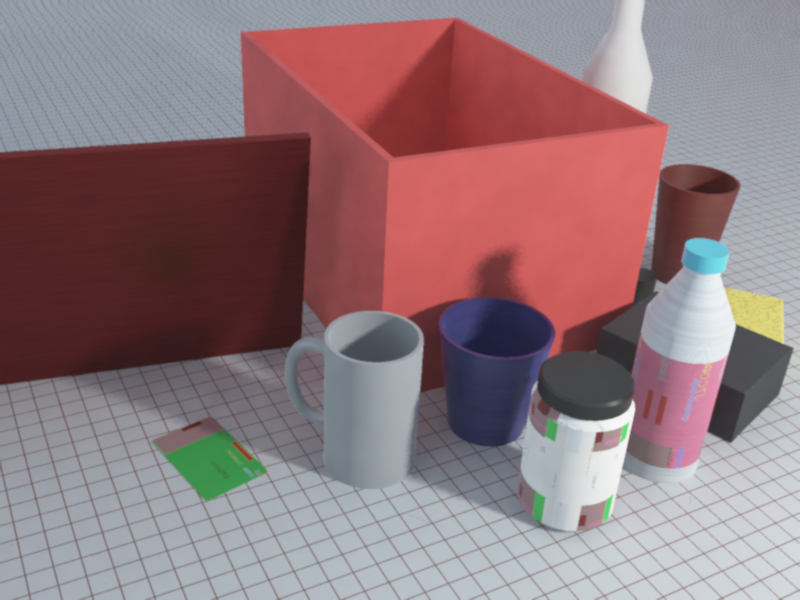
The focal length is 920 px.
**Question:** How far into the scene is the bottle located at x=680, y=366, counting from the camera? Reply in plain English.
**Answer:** Somewhere near 0.658 m.

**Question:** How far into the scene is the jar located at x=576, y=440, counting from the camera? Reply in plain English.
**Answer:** Somewhere near 0.614 m.

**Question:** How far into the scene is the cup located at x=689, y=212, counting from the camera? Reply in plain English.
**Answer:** Somewhere near 0.932 m.

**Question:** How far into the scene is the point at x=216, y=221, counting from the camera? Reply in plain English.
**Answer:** Somewhere near 0.732 m.

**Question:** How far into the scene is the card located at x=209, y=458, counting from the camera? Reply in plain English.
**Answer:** Somewhere near 0.711 m.

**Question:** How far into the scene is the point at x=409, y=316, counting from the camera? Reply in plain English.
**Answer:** Somewhere near 0.752 m.

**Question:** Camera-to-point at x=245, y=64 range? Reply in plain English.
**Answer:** Roughly 0.970 m.

